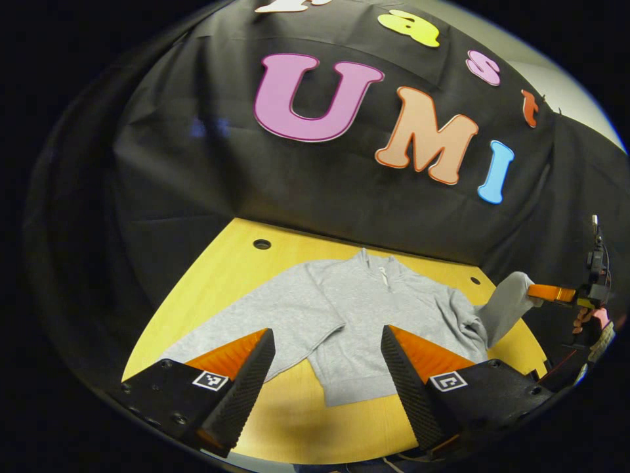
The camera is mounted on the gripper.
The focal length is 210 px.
I'd like the distance from the camera to pixel (322,307). Measure in centimeters. Just the number.
41.0
Let me know the depth of the grey zip-neck sweater seen at (370,309). Measure in centimeters. Just the number.
45.7
How much larger is the depth of pixel (269,284) than that of the spread sleeve seen at (239,328)? Measure in centimeters. Just the number.
12.1
Depth to pixel (483,169), please. Measure in centimeters. Just the number.
52.0
